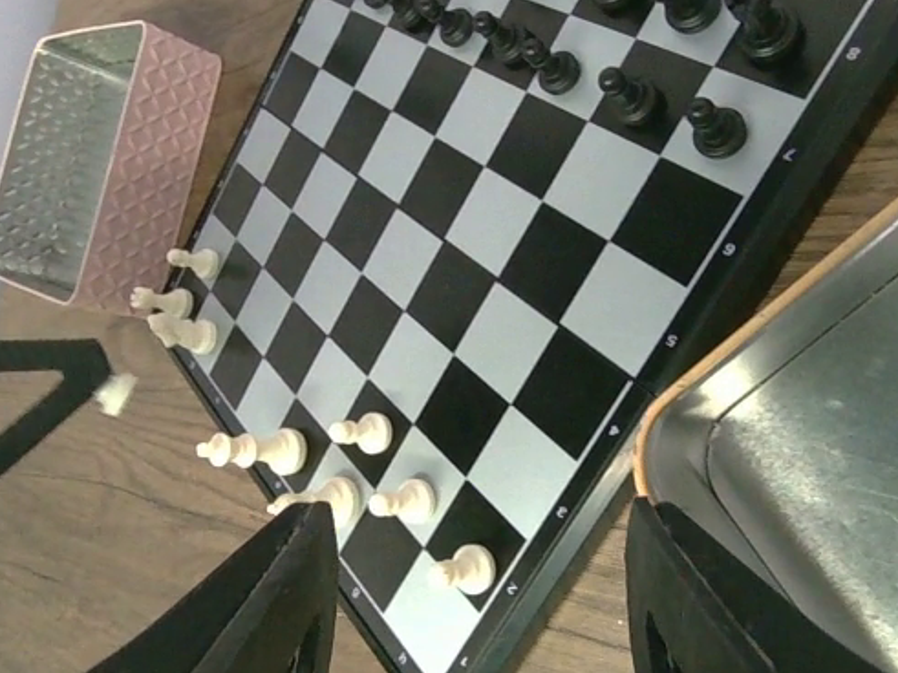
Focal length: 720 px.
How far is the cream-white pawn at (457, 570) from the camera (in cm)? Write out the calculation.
Actual size ~ 2.2 cm
Edge pixels: (432, 570), (494, 570)
Size in pixels = 494 - 432 = 62 px
Depth = focal length * actual size / size in pixels = 720 * 2.2 / 62 = 25.5 cm
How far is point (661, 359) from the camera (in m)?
0.216
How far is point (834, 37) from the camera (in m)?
0.201
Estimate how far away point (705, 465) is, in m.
0.212
